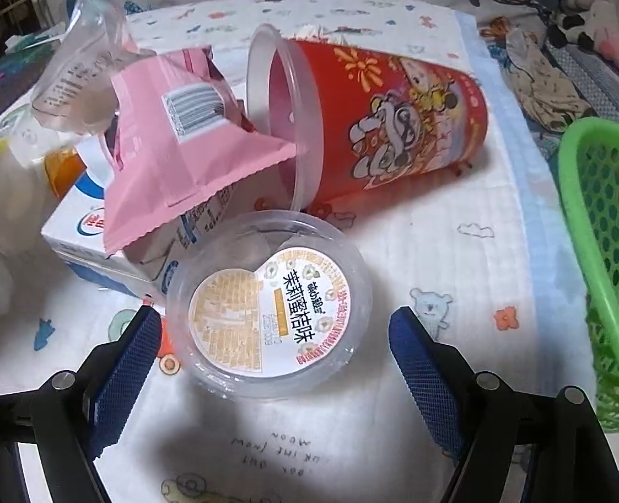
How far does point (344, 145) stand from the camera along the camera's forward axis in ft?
0.39

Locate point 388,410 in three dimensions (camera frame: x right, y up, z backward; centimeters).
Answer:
(3.0, -6.0, -11.6)

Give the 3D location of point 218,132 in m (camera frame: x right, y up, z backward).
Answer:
(-0.031, 0.041, -0.110)

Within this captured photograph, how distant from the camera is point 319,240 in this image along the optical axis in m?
0.12

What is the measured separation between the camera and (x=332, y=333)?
0.336 ft

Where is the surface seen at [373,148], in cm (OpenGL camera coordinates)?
(2.6, 4.0, -12.7)

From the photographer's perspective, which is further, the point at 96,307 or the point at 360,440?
the point at 96,307

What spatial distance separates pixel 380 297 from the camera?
14.3 centimetres

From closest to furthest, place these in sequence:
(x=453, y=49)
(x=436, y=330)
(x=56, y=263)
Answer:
(x=436, y=330), (x=56, y=263), (x=453, y=49)

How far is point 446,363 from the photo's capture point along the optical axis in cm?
8.4

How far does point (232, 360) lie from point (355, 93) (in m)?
0.10

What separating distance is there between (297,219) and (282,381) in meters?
0.06

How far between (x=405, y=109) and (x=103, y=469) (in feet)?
0.63

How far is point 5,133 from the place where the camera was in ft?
0.49

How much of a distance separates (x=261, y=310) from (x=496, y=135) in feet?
0.66

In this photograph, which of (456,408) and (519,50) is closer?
(456,408)

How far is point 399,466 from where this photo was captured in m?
0.10

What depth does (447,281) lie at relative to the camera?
14.6 cm

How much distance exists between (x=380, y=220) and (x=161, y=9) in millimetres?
602

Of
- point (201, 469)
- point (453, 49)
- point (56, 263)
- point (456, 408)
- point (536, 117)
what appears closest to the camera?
point (456, 408)

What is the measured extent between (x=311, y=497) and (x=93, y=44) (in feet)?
0.77

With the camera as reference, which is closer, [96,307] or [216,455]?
[216,455]

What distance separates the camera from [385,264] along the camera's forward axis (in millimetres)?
152
